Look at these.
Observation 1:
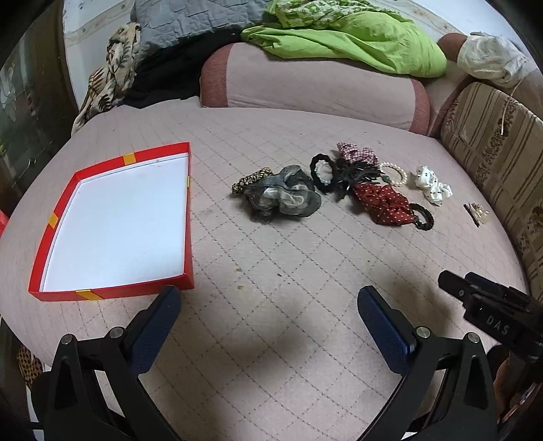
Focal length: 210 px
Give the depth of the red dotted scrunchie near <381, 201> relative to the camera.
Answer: 266 mm
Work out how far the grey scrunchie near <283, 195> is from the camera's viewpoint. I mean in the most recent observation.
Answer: 222 mm
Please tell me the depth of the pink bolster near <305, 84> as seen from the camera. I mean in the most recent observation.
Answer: 505 mm
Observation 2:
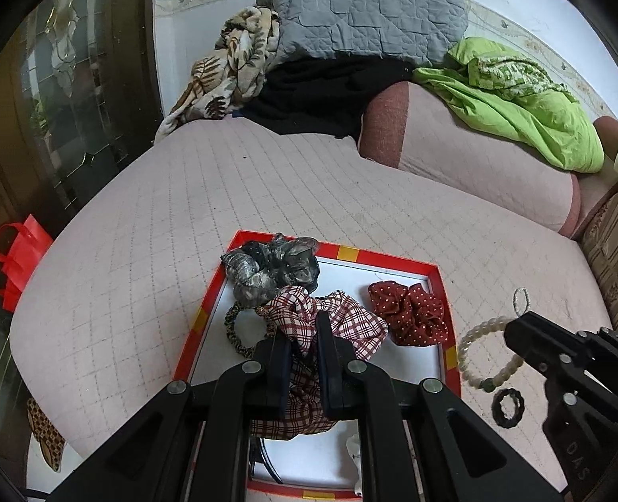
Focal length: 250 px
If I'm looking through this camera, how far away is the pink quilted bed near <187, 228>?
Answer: 333 mm
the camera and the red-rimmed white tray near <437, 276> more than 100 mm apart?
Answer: yes
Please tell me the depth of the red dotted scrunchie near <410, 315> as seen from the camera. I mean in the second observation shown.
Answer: 235 mm
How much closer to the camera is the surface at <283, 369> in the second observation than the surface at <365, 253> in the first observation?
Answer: 162 mm
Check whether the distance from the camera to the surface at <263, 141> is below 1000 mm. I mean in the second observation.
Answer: yes
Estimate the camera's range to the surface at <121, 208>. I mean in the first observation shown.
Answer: 253 mm
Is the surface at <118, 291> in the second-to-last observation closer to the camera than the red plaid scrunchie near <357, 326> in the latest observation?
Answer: no
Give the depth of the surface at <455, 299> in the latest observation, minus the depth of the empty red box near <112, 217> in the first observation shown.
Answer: 51 mm
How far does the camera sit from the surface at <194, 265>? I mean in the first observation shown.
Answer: 217 mm
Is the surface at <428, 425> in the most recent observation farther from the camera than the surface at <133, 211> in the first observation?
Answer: no
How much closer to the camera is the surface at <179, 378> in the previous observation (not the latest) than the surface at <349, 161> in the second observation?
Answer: 383 mm
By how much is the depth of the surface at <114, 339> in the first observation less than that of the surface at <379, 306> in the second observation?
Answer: 189 mm
